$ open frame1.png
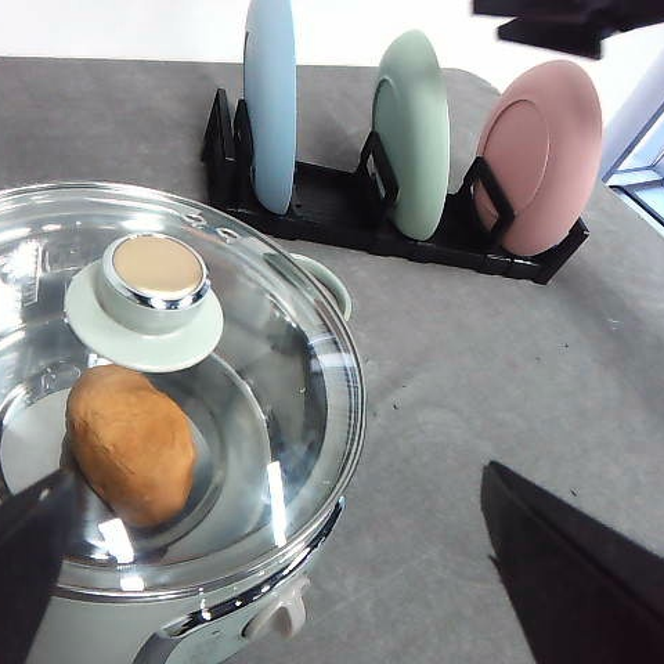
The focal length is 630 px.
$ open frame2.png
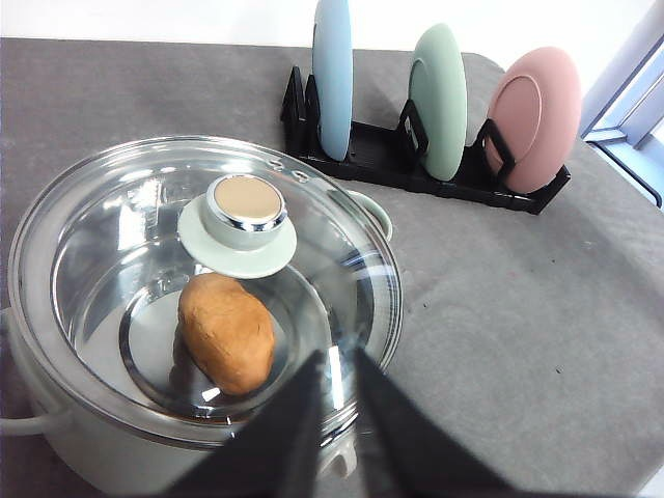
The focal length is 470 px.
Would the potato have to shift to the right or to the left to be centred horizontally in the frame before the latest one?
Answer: right
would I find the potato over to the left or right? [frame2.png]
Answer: left
